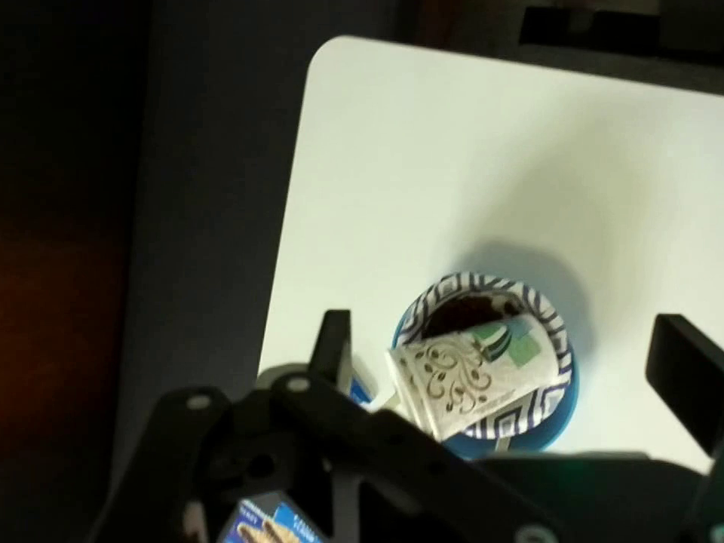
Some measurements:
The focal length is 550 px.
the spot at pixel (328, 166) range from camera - 63.1 cm
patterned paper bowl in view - Yes
